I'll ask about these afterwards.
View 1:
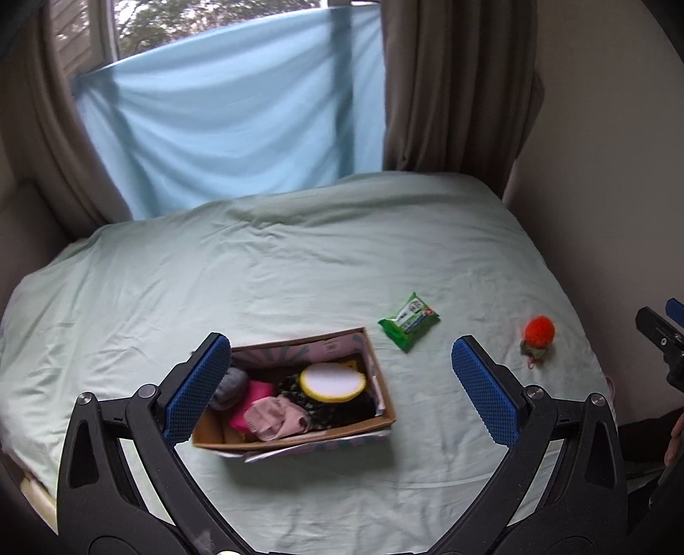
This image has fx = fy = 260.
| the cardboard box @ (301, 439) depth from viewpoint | 11.8 inches |
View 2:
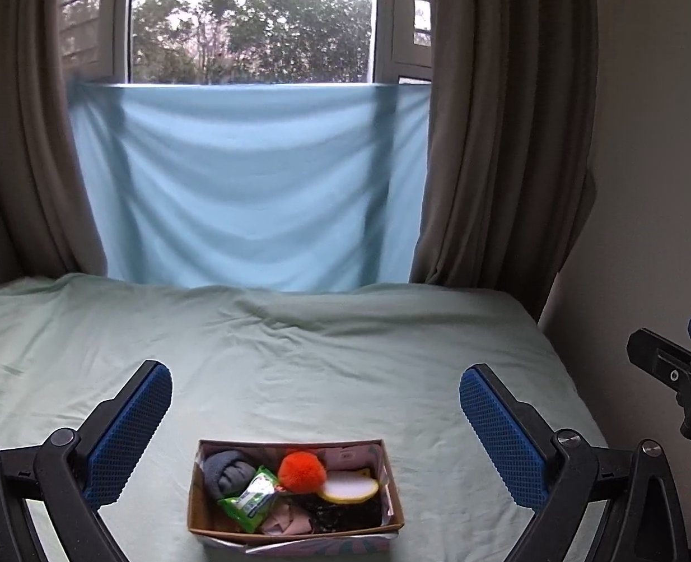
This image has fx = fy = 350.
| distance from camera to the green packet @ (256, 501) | 16.6 inches |
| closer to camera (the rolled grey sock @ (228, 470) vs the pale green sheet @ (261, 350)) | the rolled grey sock |
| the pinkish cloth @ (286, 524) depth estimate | 17.0 inches |
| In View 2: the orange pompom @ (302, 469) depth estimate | 18.5 inches |
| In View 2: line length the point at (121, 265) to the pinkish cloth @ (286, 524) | 45.7 inches |
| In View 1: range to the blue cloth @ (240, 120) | 31.8 inches |
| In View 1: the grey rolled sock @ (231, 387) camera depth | 14.2 inches |
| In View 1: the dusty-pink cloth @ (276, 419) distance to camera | 14.0 inches |
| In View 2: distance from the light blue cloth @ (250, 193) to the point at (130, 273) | 23.9 inches |
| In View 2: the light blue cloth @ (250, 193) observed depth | 42.3 inches |
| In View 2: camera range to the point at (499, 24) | 25.9 inches |
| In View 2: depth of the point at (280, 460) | 20.7 inches |
